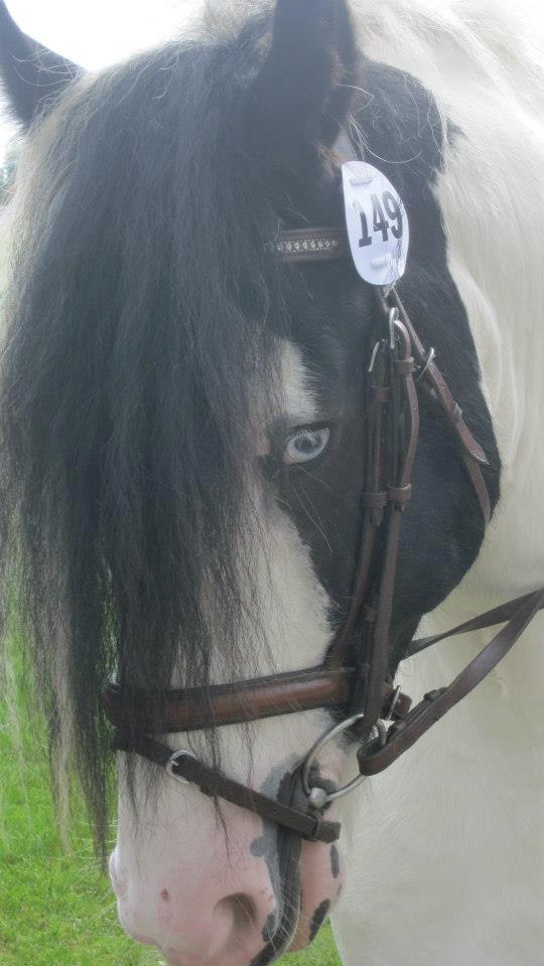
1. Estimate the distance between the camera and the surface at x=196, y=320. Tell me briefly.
Approximately 92.3 centimetres.
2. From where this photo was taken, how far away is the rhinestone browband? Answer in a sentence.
I'd say 98.9 centimetres.
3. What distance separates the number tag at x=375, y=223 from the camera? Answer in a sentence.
I'd say 100.9 centimetres.
